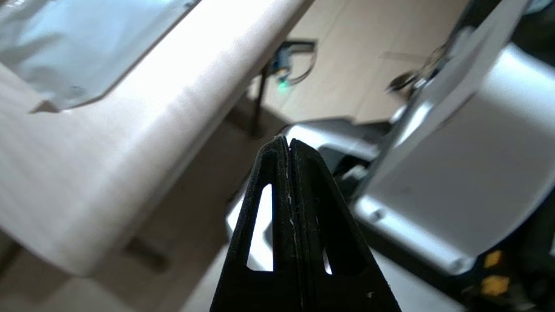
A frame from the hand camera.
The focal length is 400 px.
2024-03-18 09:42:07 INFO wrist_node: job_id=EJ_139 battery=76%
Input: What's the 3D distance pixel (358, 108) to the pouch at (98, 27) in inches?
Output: 39.3 in
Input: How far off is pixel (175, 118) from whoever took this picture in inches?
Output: 13.2 in
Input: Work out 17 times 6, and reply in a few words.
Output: It is 102
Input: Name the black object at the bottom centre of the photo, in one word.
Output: Gripper
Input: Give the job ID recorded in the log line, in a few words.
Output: EJ_139
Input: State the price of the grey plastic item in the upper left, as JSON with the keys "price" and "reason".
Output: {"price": null, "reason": "The photo doesn't show what it cost, so I can't tell."}
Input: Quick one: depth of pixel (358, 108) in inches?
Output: 47.9 in
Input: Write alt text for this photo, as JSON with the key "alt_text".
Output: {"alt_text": "A black gripper in the foreground, with a pale table edge on the left, blurry white equipment on the right and a light floor behind."}
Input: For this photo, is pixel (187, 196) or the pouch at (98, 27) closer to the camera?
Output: The pouch at (98, 27)
